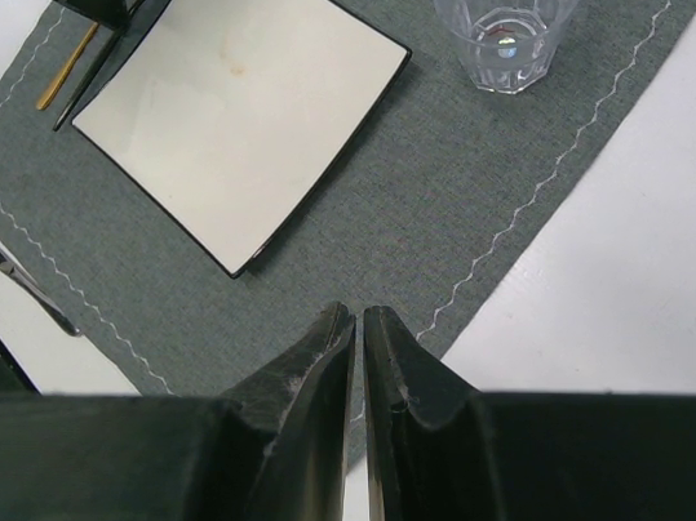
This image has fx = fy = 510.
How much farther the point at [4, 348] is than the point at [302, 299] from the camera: 8.4 cm.
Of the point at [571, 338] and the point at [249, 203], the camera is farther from the point at [249, 203].
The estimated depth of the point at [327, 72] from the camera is 38.8 cm.
